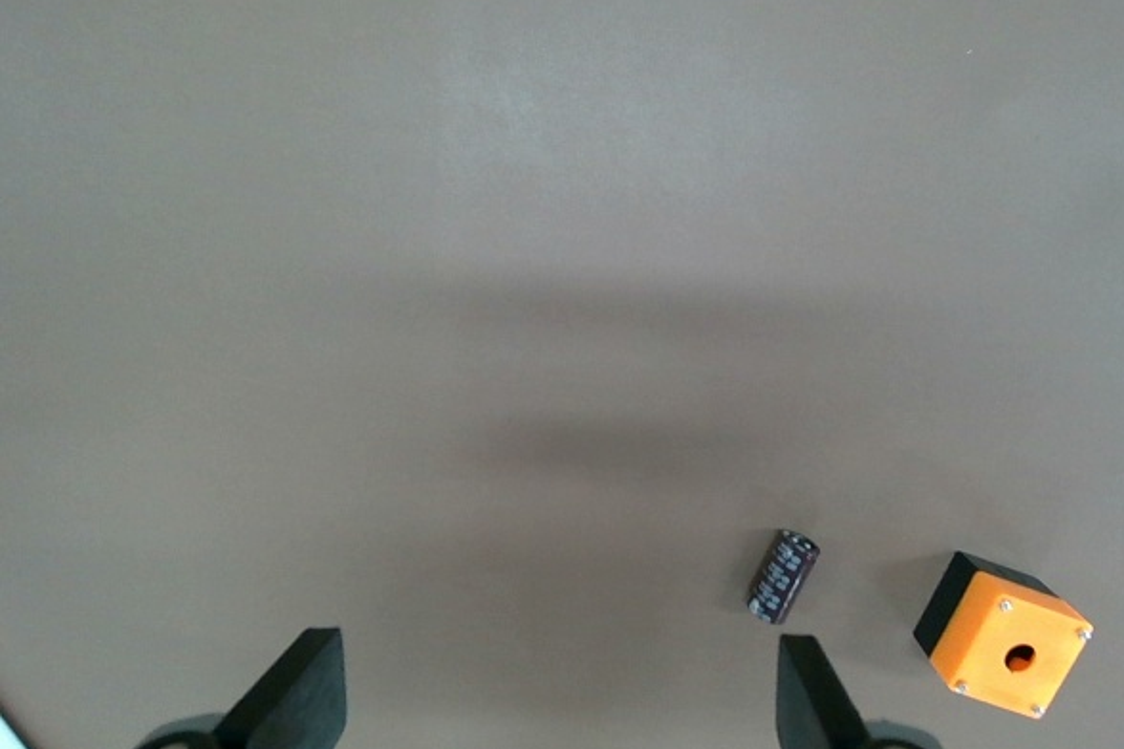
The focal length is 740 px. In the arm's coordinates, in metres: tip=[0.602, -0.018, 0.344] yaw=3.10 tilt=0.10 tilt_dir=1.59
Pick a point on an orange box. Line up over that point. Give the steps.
Orange box: at (1006, 633)
Where the gripper would land: (591, 363)
Offset right in the image ≈ 0.273 m
Offset up in the image ≈ -0.176 m
Image right, in the arm's axes = (cos(yaw), sin(yaw)) = (cos(3.10), sin(3.10)) = (-0.999, 0.042)
Image up, in the arm's axes = (-sin(yaw), cos(yaw)) = (-0.042, -0.999)
Move = offset right × image right + offset up × image up = 0.273 × (-0.999, 0.042) + (-0.176) × (-0.042, -0.999) = (-0.265, 0.187) m
Target = tip + move = (0.602, -0.018) + (-0.265, 0.187) = (0.337, 0.169) m
Distance to move = √((-0.265)² + 0.187²) = 0.324 m
Lined up before the move (within 0.02 m)? 0.324 ≥ 0.02, so no
